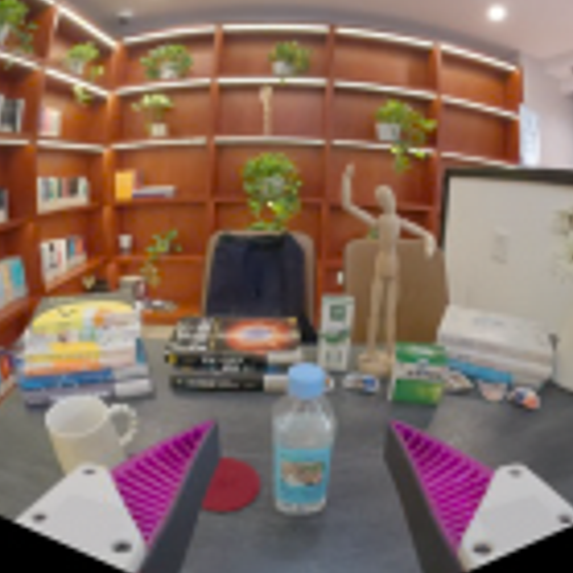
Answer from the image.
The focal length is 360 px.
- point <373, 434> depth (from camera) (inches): 18.5
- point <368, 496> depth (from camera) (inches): 14.0
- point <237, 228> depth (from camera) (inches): 102.6
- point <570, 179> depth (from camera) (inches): 26.4
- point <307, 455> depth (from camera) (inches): 11.8
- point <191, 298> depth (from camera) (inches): 106.8
